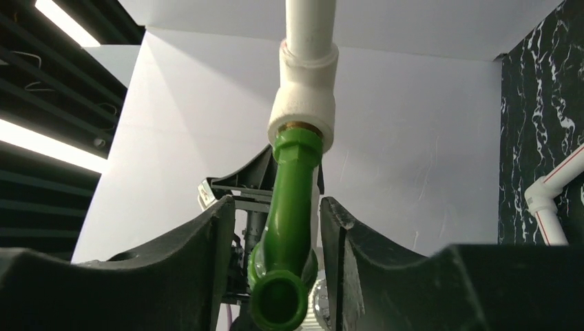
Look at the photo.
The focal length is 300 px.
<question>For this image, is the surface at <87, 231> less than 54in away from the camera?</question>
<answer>yes</answer>
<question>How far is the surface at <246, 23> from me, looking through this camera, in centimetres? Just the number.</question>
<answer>77.0</answer>
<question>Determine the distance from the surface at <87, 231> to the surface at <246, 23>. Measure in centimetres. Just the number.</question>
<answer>66.1</answer>
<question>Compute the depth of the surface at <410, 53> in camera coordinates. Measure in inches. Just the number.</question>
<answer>30.1</answer>
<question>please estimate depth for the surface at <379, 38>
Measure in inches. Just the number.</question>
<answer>28.7</answer>
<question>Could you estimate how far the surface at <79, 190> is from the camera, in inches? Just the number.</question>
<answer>85.5</answer>
